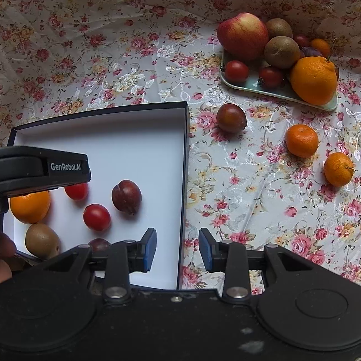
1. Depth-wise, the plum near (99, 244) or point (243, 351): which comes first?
point (243, 351)
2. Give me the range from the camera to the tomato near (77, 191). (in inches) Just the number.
9.5
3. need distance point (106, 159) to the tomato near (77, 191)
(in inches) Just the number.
2.3
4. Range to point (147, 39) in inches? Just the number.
11.9
